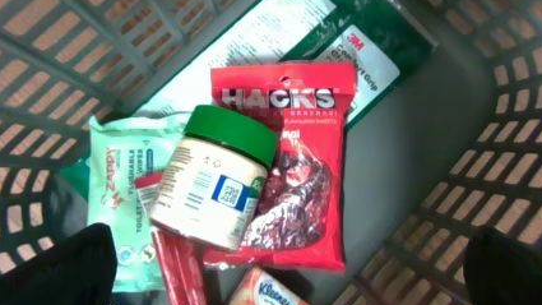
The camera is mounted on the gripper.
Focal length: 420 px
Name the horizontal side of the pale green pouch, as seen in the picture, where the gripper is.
right
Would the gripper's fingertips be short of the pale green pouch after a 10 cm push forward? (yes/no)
yes
